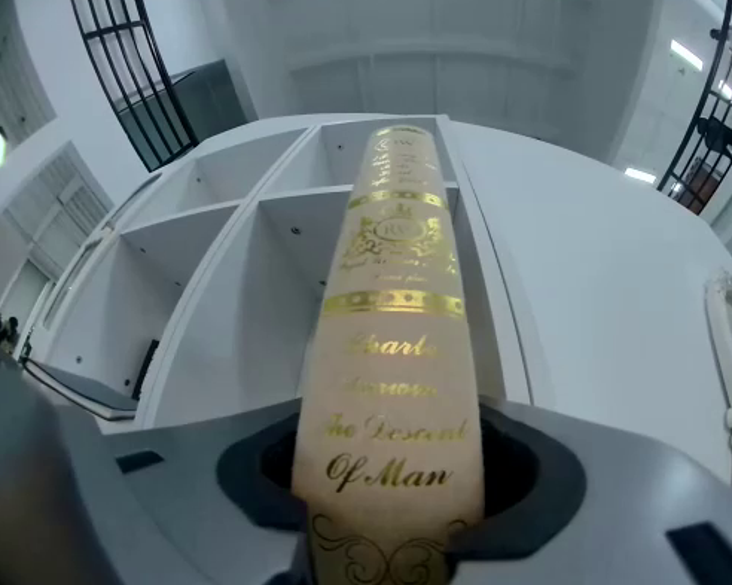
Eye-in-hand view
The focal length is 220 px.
- Estimate the distance from the camera to point (240, 350). Report lengths in cm. Tell me briefly.
- 25.4 cm or so.
- Tell me the distance between the camera and point (464, 116). Report lengths in cm. Tell me briefly.
- That's 295.2 cm.
- I want to know how far point (537, 301) is from the camera. Report lengths in cm. Tell me briefly.
- Roughly 37.5 cm.
- How far back from the lens is point (424, 392)? Report lengths in cm. Tell me briefly.
- Looks like 6.1 cm.
- Could you estimate how far point (502, 176) is from the camera? Report lengths in cm. Tell me briefly.
- Estimated at 64.5 cm.
